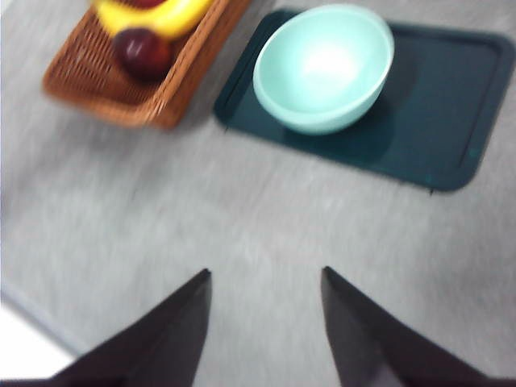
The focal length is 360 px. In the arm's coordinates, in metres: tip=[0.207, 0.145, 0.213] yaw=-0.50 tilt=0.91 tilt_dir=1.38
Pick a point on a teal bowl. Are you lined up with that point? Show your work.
Teal bowl: pixel (323, 66)
Spot straight below the gripper: (354, 337)
Offset right in the image ≈ 0.001 m
Offset up in the image ≈ 0.258 m
Image right, in the arm's axes = (cos(yaw), sin(yaw)) = (cos(-0.50), sin(-0.50)) = (0.878, -0.479)
Image up, in the arm's axes = (-sin(yaw), cos(yaw)) = (0.479, 0.878)
Move = offset right × image right + offset up × image up = 0.001 × (0.878, -0.479) + 0.258 × (0.479, 0.878) = (0.124, 0.226) m
Target = tip + move = (0.207, 0.145) + (0.124, 0.226) = (0.331, 0.371) m
Distance to move = √(0.124² + 0.226²) = 0.258 m
Lined up (within 0.02 m)? 0.258 ≥ 0.02, so no
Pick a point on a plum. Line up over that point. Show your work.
Plum: pixel (146, 56)
Spot straight below the gripper: (354, 337)
Offset right in the image ≈ -0.187 m
Offset up in the image ≈ 0.294 m
Image right, in the arm's axes = (cos(yaw), sin(yaw)) = (cos(-0.50), sin(-0.50)) = (0.878, -0.479)
Image up, in the arm's axes = (-sin(yaw), cos(yaw)) = (0.479, 0.878)
Move = offset right × image right + offset up × image up = -0.187 × (0.878, -0.479) + 0.294 × (0.479, 0.878) = (-0.023, 0.348) m
Target = tip + move = (0.207, 0.145) + (-0.023, 0.348) = (0.184, 0.493) m
Distance to move = √((-0.023)² + 0.348²) = 0.349 m
Already lined up (within 0.02 m)? 0.349 ≥ 0.02, so no
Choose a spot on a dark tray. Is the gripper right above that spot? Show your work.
Dark tray: pixel (423, 136)
Spot straight below the gripper: (354, 337)
Offset right in the image ≈ 0.079 m
Offset up in the image ≈ 0.164 m
Image right, in the arm's axes = (cos(yaw), sin(yaw)) = (cos(-0.50), sin(-0.50)) = (0.878, -0.479)
Image up, in the arm's axes = (-sin(yaw), cos(yaw)) = (0.479, 0.878)
Move = offset right × image right + offset up × image up = 0.079 × (0.878, -0.479) + 0.164 × (0.479, 0.878) = (0.148, 0.106) m
Target = tip + move = (0.207, 0.145) + (0.148, 0.106) = (0.355, 0.251) m
Distance to move = √(0.148² + 0.106²) = 0.182 m
Lined up (within 0.02 m)? 0.182 ≥ 0.02, so no
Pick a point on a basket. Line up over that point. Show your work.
Basket: pixel (83, 76)
Spot straight below the gripper: (354, 337)
Offset right in the image ≈ -0.294 m
Offset up in the image ≈ 0.310 m
Image right, in the arm's axes = (cos(yaw), sin(yaw)) = (cos(-0.50), sin(-0.50)) = (0.878, -0.479)
Image up, in the arm's axes = (-sin(yaw), cos(yaw)) = (0.479, 0.878)
Move = offset right × image right + offset up × image up = -0.294 × (0.878, -0.479) + 0.310 × (0.479, 0.878) = (-0.110, 0.413) m
Target = tip + move = (0.207, 0.145) + (-0.110, 0.413) = (0.097, 0.558) m
Distance to move = √((-0.110)² + 0.413²) = 0.427 m
Already lined up (within 0.02 m)? 0.427 ≥ 0.02, so no
